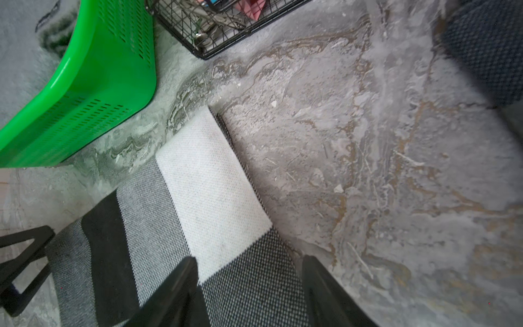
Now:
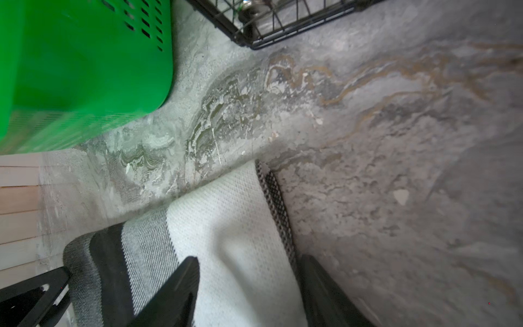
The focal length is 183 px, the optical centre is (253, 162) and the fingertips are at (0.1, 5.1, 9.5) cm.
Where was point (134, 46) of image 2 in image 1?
[134, 63]
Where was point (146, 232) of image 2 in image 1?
[139, 175]
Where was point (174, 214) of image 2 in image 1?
[161, 151]
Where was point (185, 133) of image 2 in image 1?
[165, 116]
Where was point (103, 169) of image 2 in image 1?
[91, 170]
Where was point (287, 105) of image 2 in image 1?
[224, 82]
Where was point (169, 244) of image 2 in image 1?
[158, 172]
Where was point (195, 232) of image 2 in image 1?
[177, 156]
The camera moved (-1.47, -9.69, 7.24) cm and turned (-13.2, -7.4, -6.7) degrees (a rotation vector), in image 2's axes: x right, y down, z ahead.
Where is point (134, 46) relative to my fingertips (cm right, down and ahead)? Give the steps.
In image 1: (134, 63)
Lens distortion: small, but non-square pixels can throw off triangulation
Estimated depth ~ 12.3 cm
Right of the camera ~ -8.0 cm
Down from the camera ~ -7.3 cm
Offset = (right, down, depth) - fingertips = (-8.0, -7.3, 12.3) - (0.1, 5.1, 9.5) = (-8.1, -12.4, 2.8) cm
Between the fingers? no
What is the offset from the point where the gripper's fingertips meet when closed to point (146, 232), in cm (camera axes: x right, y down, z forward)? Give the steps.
In image 1: (139, 175)
Lens distortion: small
Without the rotation = (139, 175) rotated by (13.2, 7.4, 6.7) degrees = (170, 122)
Parallax in y = 122 - 232 = -110 px
Pixels from centre = 122 - 162 = -40 px
Depth = (focal length * move down - pixels from centre * move ahead) / parallax = (183 * (-9.69) - (-40) * 7.24) / (-110) = (-1773.27 - (-289.6)) / (-110) = -1483.67 / (-110) = 13.5 cm
Right of the camera ~ -7.9 cm
Down from the camera ~ 4.8 cm
Offset = (right, down, depth) - fingertips = (-7.9, 4.8, 13.5) - (0.1, 5.1, 9.5) = (-8.0, -0.3, 4.0) cm
Between the fingers? no
